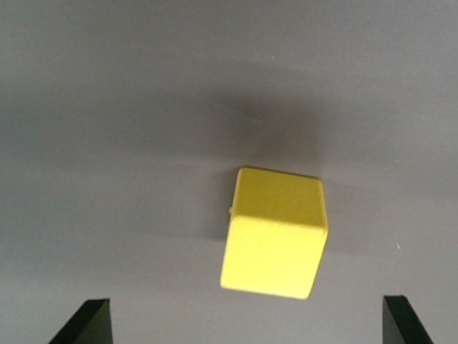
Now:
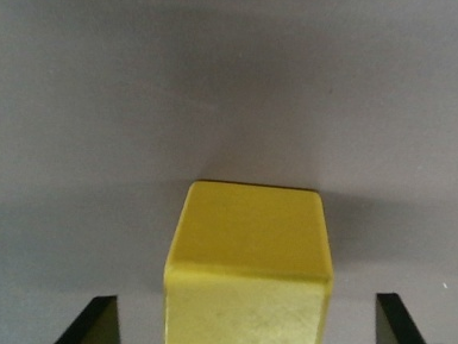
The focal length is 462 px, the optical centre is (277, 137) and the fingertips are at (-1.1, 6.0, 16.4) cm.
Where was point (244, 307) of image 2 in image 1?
[274, 244]
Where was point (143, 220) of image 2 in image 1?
[205, 190]
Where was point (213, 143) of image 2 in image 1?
[256, 143]
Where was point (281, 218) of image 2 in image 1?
[297, 194]
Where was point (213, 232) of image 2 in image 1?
[256, 200]
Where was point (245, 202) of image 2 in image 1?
[275, 183]
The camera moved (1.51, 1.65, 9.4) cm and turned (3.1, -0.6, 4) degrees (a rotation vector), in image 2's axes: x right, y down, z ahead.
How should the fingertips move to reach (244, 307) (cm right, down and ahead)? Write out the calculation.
Match in image 1: (274, 244)
Lens distortion: small
Corrected for the turn = (274, 244) rotated by (-3.1, 0.6, -4) degrees = (287, 270)
Parallax in x = 287 - 244 = 43 px
Pixels from centre = 287 - 277 = 10 px
Depth = (focal length * move right - pixels from centre * move ahead) / parallax = (462 * 1.51 - 10 * 9.4) / 43 = (697.62 - 94) / 43 = 603.62 / 43 = 14.0 cm
Right of the camera = (x - centre x) * depth / focal length = (244 - 277) * 14.0 / 462 = -1.0 cm
Down from the camera = (y - centre y) * depth / focal length = (307 - 137) * 14.0 / 462 = 5.2 cm
Offset = (right, down, depth) - fingertips = (-1.0, 5.2, 14.0) - (-1.1, 6.0, 16.4) = (0.1, -0.8, -2.4) cm
Would the fingertips close on that exact spot? maybe
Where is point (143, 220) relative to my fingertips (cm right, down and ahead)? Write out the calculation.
Match in image 1: (205, 190)
Lens distortion: small
Corrected for the turn = (205, 190) rotated by (-3.1, 0.6, -4) degrees = (214, 220)
Parallax in x = 214 - 143 = 71 px
Pixels from centre = 214 - 277 = -63 px
Depth = (focal length * move right - pixels from centre * move ahead) / parallax = (462 * 1.51 - (-63) * 9.4) / 71 = (697.62 - (-592.2)) / 71 = 1289.82 / 71 = 18.2 cm
Right of the camera = (x - centre x) * depth / focal length = (143 - 277) * 18.2 / 462 = -5.3 cm
Down from the camera = (y - centre y) * depth / focal length = (220 - 137) * 18.2 / 462 = 3.3 cm
Offset = (right, down, depth) - fingertips = (-5.3, 3.3, 18.2) - (-1.1, 6.0, 16.4) = (-4.2, -2.7, 1.8) cm
Would the fingertips close on that exact spot? no
